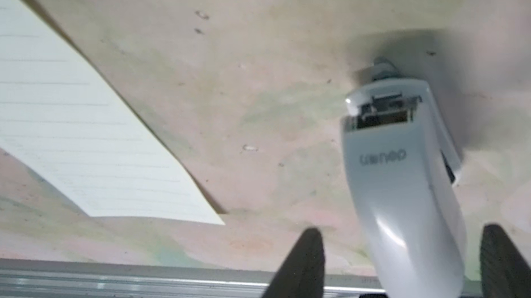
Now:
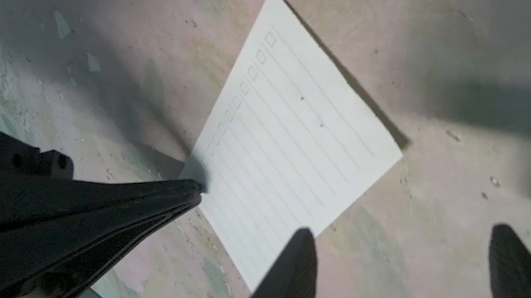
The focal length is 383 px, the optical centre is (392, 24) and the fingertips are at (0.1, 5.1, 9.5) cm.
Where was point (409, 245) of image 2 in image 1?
[150, 96]
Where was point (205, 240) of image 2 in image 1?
out of view
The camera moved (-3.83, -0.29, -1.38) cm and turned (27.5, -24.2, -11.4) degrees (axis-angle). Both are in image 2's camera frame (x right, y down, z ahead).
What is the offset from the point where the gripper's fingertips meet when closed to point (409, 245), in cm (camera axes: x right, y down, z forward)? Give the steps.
In image 1: (150, 96)
Lens distortion: small
Without the rotation = (150, 96) rotated by (-27.5, 24.2, 11.4) degrees = (288, 251)
Shift in x = 288 - 409 = -121 px
Pixels from centre = 288 - 392 = -104 px
Depth = (focal length * move right - pixels from centre * move ahead) / shift = (383 * (-3.83) - (-104) * (-1.38)) / (-121) = (-1466.89 - 143.52) / (-121) = -1610.41 / (-121) = 13.3 cm
Right of the camera ~ 0.6 cm
Down from the camera ~ 7.2 cm
From the fingertips = (right, down, depth) - fingertips = (0.6, 7.2, 13.3) - (0.1, 5.1, 9.5) = (0.5, 2.1, 3.8) cm
Would the fingertips close on that exact spot? no
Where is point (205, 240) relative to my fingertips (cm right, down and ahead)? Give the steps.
In image 1: out of view, so can't triangulate
Estimated depth ~ 21.3 cm
Right of the camera ~ -10.5 cm
Down from the camera ~ 11.2 cm
From the fingertips = (right, down, depth) - fingertips = (-10.5, 11.2, 21.3) - (0.1, 5.1, 9.5) = (-10.6, 6.1, 11.8) cm
Would the fingertips close on that exact spot? no
